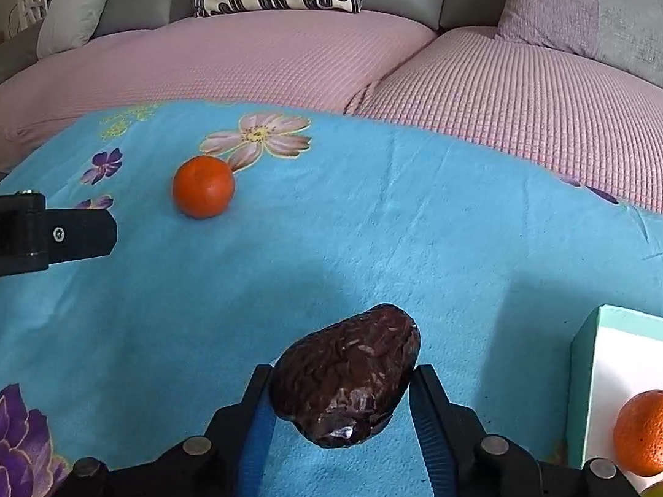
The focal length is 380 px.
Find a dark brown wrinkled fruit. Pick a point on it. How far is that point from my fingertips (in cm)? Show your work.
Where the fingertips would meet: pixel (343, 381), depth ≈ 12.9 cm
Dark brown wrinkled fruit: pixel (341, 381), depth ≈ 9.9 cm
Forward = object depth − fingertip depth = 9.9 − 12.9 = -3.0 cm
Right of the fingertips ≈ -0.1 cm
Down from the fingertips ≈ -0.9 cm
Total distance = √(forward² + right² + down²) = √((-3.0)² + (-0.1)² + (-0.9)²) = 3.1 cm
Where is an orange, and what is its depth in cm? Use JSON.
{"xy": [204, 184], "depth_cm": 19.4}
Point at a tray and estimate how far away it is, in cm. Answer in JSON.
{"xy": [627, 350], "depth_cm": 13.4}
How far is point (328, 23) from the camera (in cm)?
50.6
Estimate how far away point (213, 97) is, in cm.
36.4
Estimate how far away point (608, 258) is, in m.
0.175
